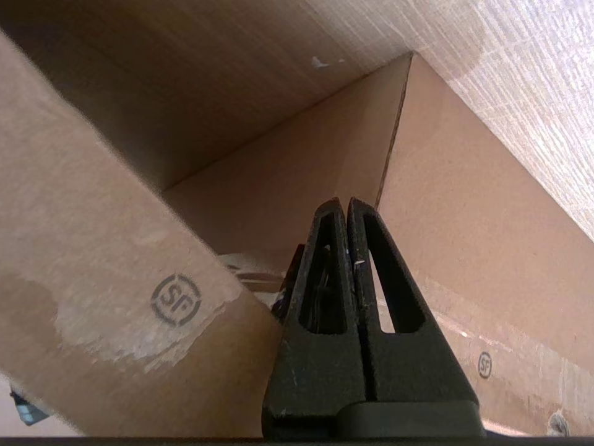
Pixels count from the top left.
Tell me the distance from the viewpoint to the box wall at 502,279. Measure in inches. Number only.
7.4
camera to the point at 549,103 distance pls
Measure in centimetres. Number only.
17.4
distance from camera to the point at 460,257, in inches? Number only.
6.6
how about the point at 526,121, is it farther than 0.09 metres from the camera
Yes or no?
Yes.
